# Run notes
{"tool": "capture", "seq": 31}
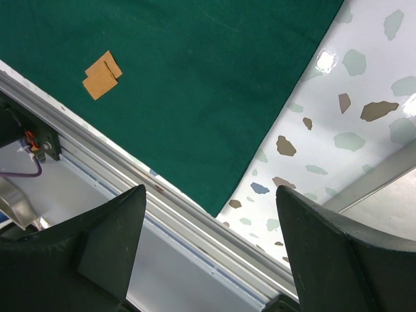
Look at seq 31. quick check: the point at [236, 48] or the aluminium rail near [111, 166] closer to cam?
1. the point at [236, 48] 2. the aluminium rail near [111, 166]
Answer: 1
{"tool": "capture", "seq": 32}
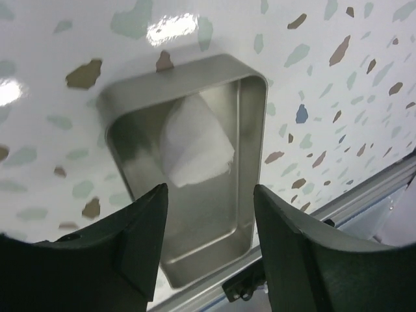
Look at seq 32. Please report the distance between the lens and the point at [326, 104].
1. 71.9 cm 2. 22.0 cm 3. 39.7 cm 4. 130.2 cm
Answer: 2
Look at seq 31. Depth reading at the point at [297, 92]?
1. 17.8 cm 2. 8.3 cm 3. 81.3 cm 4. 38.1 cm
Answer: 1
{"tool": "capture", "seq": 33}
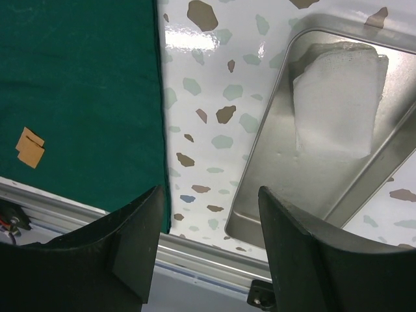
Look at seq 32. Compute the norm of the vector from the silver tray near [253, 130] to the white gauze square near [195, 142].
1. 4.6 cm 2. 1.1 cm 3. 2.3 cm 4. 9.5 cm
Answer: 1
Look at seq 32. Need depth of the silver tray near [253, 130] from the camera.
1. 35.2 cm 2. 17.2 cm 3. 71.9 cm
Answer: 2
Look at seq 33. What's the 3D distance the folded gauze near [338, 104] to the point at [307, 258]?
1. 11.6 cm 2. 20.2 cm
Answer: 1
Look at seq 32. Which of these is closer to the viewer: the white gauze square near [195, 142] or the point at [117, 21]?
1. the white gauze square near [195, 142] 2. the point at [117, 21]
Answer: 2
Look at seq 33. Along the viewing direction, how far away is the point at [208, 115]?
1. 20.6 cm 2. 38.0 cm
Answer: 1
